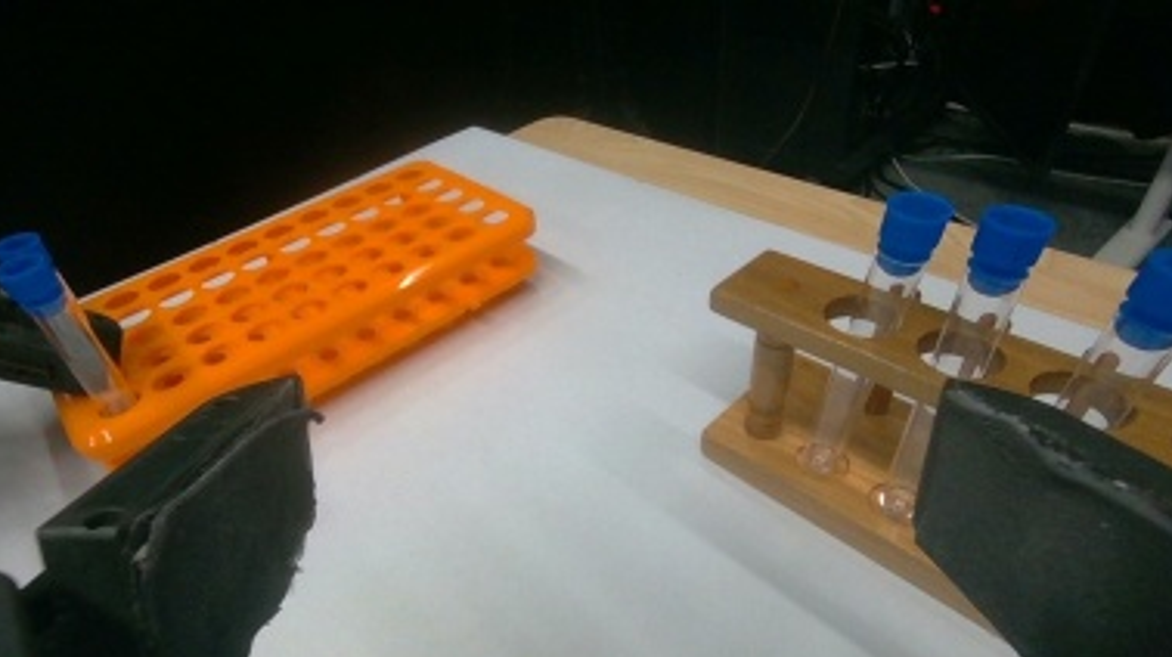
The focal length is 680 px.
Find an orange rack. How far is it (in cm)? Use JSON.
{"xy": [311, 295], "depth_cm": 33.2}
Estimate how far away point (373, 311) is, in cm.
32.9
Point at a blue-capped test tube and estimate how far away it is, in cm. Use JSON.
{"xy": [916, 212], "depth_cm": 18.0}
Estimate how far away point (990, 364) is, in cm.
19.0
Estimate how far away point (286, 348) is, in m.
0.305
